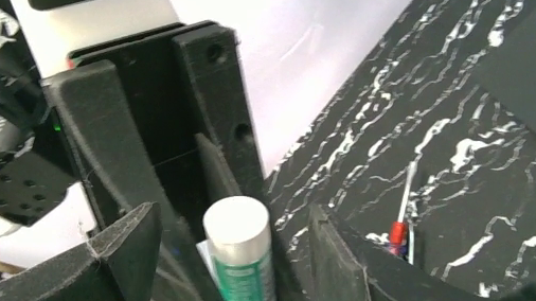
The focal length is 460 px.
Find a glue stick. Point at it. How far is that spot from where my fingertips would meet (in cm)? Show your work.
Where the fingertips would meet: pixel (231, 213), depth ≈ 14.9 cm
Glue stick: pixel (234, 219), depth ≈ 14.6 cm
Forward = object depth − fingertip depth = 14.6 − 14.9 = -0.3 cm
Right of the fingertips ≈ 0.1 cm
Down from the fingertips ≈ 0.2 cm
Straight-line distance = √(forward² + right² + down²) = √((-0.3)² + 0.1² + 0.2²) = 0.4 cm
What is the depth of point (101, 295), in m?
0.088
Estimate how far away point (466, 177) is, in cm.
47.7
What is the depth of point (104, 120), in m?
0.159
